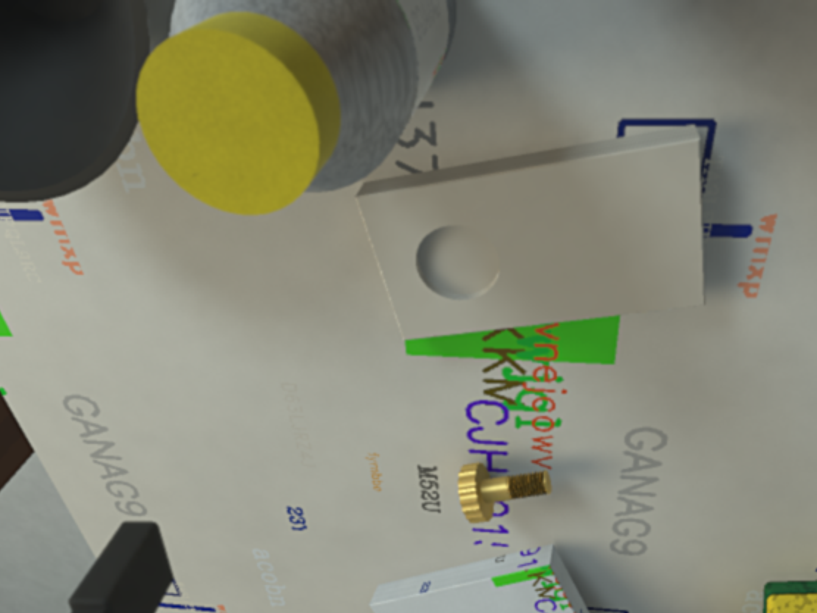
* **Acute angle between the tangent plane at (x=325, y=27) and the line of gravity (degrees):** 29
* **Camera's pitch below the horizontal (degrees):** 55
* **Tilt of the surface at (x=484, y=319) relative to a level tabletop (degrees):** 0
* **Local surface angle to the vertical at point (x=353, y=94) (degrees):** 29
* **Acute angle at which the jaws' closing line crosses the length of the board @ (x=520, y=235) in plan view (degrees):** 12
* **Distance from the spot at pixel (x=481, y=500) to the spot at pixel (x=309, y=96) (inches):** 7.7
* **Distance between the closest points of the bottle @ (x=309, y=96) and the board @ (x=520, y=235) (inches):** 0.9
